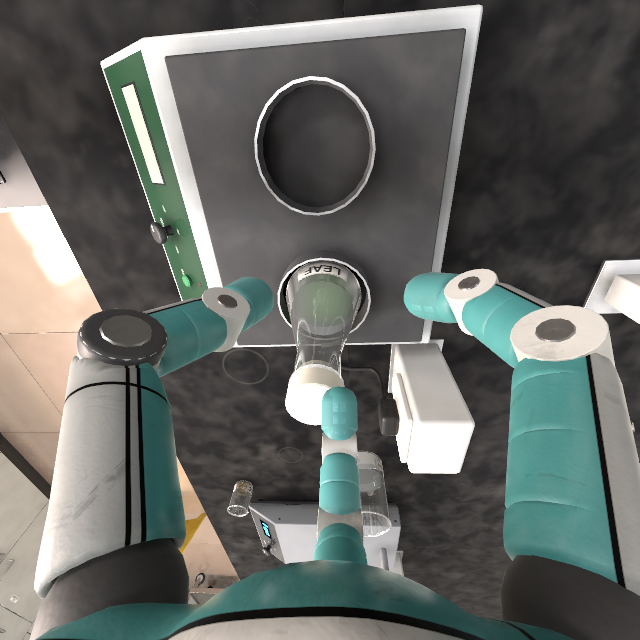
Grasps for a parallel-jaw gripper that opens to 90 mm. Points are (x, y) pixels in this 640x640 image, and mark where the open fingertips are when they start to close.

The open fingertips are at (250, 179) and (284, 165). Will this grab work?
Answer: Yes

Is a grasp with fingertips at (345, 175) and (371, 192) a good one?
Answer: Yes

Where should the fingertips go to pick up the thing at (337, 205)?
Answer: [[264, 85], [288, 117]]

